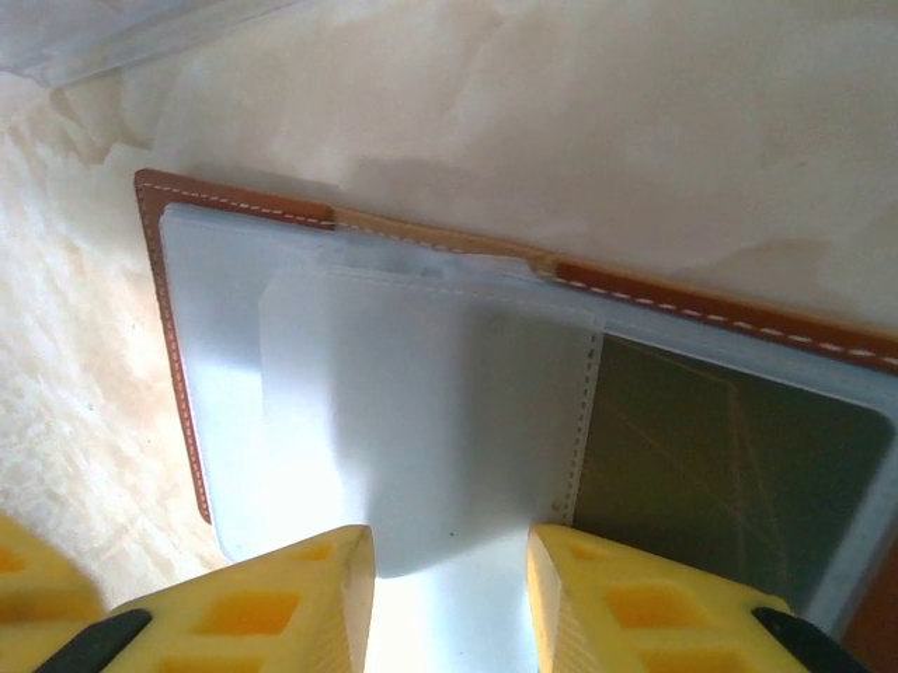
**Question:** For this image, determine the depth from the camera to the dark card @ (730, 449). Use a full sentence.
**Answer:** From the viewpoint of this photo, the dark card @ (730, 449) is 7.2 cm away.

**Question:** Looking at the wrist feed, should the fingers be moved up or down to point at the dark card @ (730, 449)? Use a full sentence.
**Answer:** In this camera frame, the fingers aim at the dark card @ (730, 449) once they move up.

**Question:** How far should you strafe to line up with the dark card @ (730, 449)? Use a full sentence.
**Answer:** The TCP must translate sideways to align with the dark card @ (730, 449), by 3.6 cm to the right.

